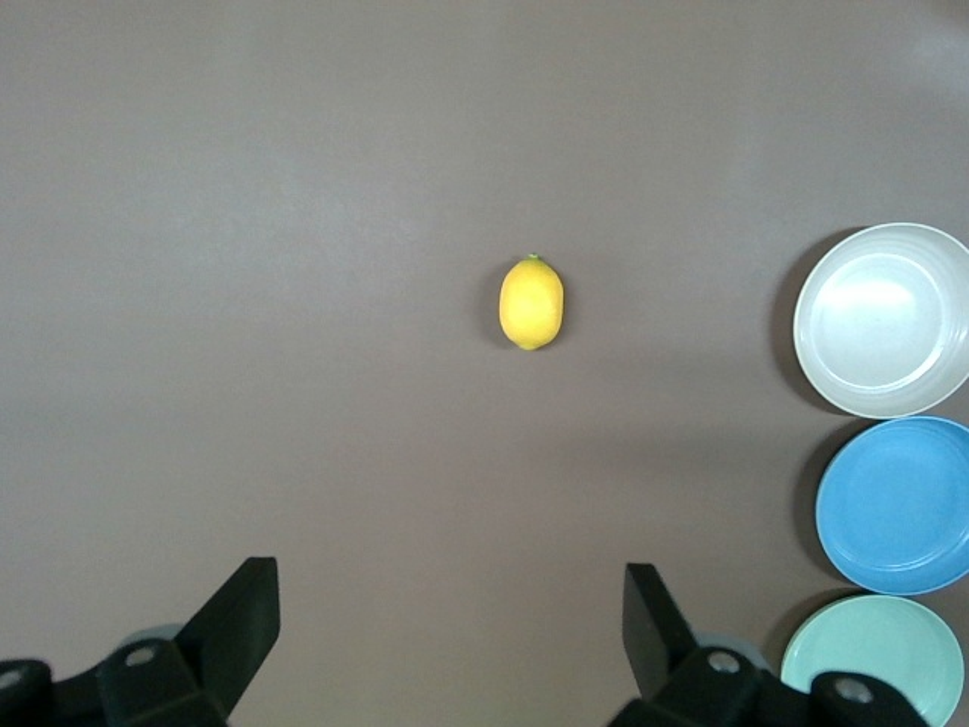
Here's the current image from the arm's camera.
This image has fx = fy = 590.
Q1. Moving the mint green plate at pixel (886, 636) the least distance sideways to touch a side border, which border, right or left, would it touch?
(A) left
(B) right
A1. B

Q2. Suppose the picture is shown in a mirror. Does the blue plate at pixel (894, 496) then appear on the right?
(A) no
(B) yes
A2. A

